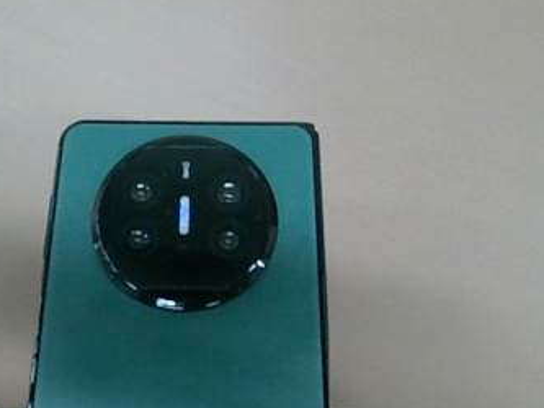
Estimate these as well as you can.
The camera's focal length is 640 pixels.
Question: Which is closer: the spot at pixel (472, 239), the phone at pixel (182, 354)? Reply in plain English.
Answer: Of the phone at pixel (182, 354) and the spot at pixel (472, 239), the one nearer the lens is the phone at pixel (182, 354).

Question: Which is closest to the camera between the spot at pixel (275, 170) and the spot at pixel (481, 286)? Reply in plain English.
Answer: Between the spot at pixel (275, 170) and the spot at pixel (481, 286), the lens is nearest to the spot at pixel (275, 170).

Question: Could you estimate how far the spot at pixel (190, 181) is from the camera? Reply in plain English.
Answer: By my estimate, the spot at pixel (190, 181) is 14.6cm from the camera.

